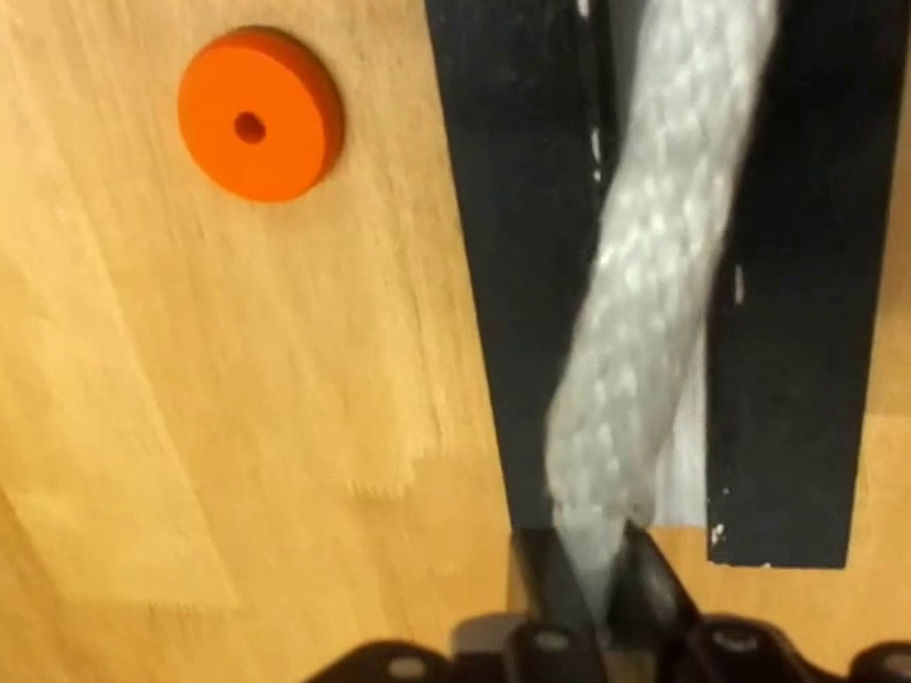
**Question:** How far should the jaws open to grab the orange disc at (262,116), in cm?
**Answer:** Something like 3.6 centimeters.

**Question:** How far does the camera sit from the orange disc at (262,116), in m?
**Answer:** Around 0.224 meters.

